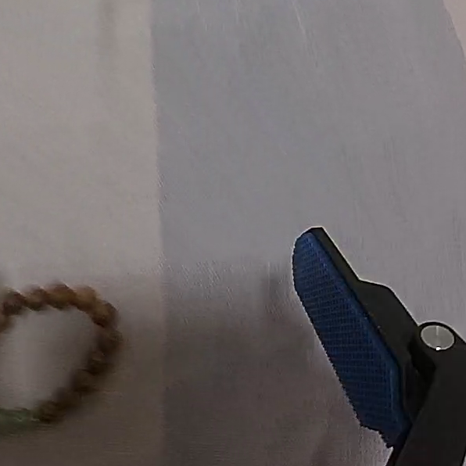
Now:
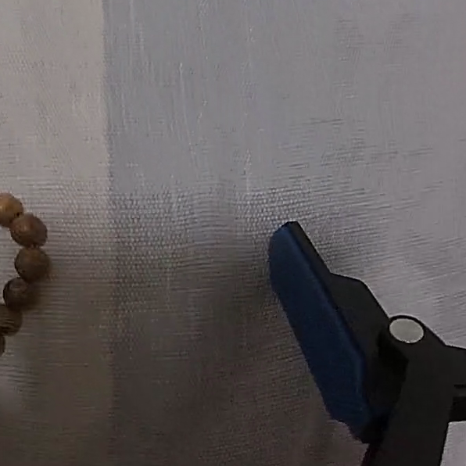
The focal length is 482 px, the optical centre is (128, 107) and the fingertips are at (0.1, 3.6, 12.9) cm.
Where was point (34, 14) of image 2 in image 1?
[99, 132]
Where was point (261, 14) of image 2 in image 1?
[282, 137]
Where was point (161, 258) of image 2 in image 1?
[204, 328]
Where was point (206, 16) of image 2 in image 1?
[238, 139]
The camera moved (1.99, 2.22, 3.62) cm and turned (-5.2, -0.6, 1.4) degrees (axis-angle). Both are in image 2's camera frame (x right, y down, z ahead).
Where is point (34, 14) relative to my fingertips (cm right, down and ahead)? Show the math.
Same point in image 1: (99, 132)
Lens distortion: small
With the camera's turn undone = (99, 132) rotated by (5.2, 0.6, -1.4) degrees = (104, 89)
Disparity in y = 89 - 14 = 75 px
Pixels from centre = 89 - 107 = -18 px
Depth = (focal length · move down - pixels from centre · move ahead) / disparity = (482 · 2.22 - (-18) · 3.62) / 75 = (1070.04 - (-65.16)) / 75 = 1135.2 / 75 = 15.1 cm
Right of the camera = (x - centre x) · depth / focal length = (34 - 128) · 15.1 / 482 = -2.9 cm
Down from the camera = (y - centre y) · depth / focal length = (14 - 107) · 15.1 / 482 = -2.9 cm
From the fingertips = (right, down, depth) - fingertips = (-2.9, -2.9, 15.1) - (0.1, 3.6, 12.9) = (-3.0, -6.5, 2.2) cm
Between the fingers? no
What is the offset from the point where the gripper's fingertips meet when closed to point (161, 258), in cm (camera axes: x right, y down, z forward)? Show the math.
Same point in image 1: (204, 328)
Lens distortion: too large to triangulate
Depth ≈ 11.4 cm
Right of the camera = (x - centre x) · depth / focal length = (161 - 128) · 11.4 / 482 = 0.8 cm
Down from the camera = (y - centre y) · depth / focal length = (258 - 107) · 11.4 / 482 = 3.6 cm
From the fingertips = (right, down, depth) - fingertips = (0.8, 3.6, 11.4) - (0.1, 3.6, 12.9) = (0.7, 0.0, -1.5) cm
Between the fingers? yes
